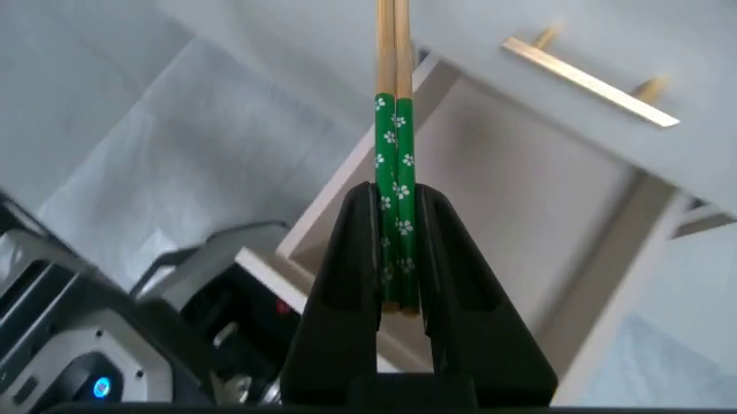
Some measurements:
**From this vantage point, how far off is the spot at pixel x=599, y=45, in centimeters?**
approximately 30 cm

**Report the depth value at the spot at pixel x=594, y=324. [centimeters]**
approximately 38 cm

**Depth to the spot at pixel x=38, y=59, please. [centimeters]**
approximately 87 cm

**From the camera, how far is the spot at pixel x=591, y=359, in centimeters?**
approximately 37 cm

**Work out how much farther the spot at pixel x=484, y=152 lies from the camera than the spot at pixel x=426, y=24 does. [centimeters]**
approximately 20 cm

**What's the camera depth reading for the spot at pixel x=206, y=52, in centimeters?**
approximately 113 cm

